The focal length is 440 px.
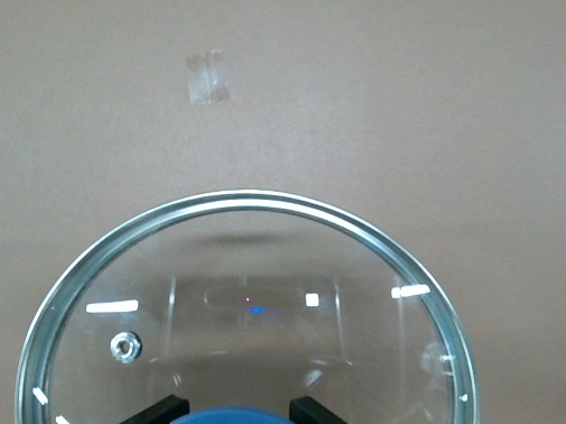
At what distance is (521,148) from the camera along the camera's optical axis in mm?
277

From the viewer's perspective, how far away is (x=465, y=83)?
274 mm

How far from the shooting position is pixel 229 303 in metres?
0.292

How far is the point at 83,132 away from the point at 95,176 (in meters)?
0.027

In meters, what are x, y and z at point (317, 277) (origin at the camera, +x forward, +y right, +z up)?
(0.295, 0.023, -0.045)

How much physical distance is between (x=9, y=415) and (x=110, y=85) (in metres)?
0.209

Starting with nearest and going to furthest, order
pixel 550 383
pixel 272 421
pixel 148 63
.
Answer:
1. pixel 272 421
2. pixel 148 63
3. pixel 550 383

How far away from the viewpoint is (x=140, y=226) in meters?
0.178

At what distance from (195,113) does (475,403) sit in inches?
8.26

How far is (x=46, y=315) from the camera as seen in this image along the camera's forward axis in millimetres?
172

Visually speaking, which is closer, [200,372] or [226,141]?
[226,141]

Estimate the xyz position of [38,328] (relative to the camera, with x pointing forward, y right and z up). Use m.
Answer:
(0.172, -0.100, -0.048)

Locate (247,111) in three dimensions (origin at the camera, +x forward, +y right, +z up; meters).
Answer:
(0.264, -0.022, 0.060)

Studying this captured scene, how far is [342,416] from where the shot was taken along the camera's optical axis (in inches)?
10.97

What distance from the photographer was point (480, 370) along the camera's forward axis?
0.905 feet

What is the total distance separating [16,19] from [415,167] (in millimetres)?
252

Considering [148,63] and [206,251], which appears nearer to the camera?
[148,63]

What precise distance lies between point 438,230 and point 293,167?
0.325 feet

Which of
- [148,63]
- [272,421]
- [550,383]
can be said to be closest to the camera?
[272,421]

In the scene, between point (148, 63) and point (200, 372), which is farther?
point (200, 372)

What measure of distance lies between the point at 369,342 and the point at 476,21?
213 millimetres

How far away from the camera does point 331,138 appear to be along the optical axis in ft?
0.878

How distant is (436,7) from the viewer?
273 mm
